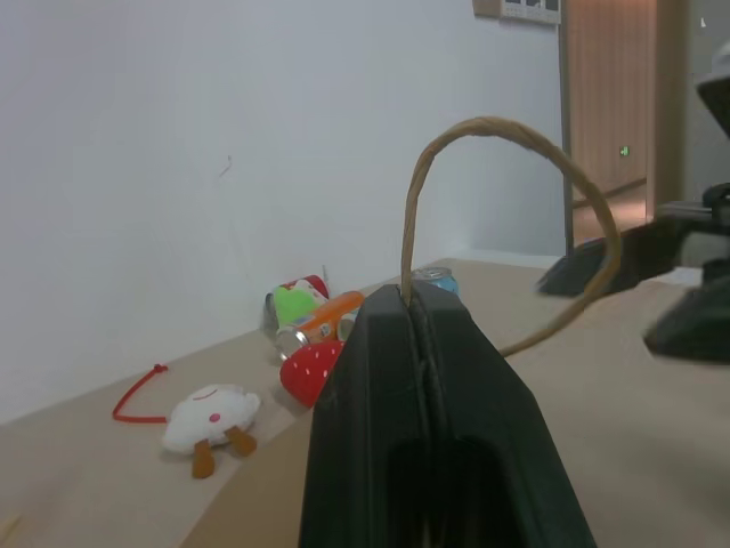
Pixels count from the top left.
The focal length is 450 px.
- From the camera's viewpoint, is point x=262, y=228 closer in than point x=292, y=393?
- no
- From the camera's viewpoint, is point x=702, y=212 closer in than point x=151, y=375?
- yes
- From the camera's viewpoint, is point x=414, y=293 closer in than point x=415, y=77?
- yes
- What is the depth value of point x=81, y=385 (centimeters)?
- Point x=81, y=385 sits about 58 cm away.
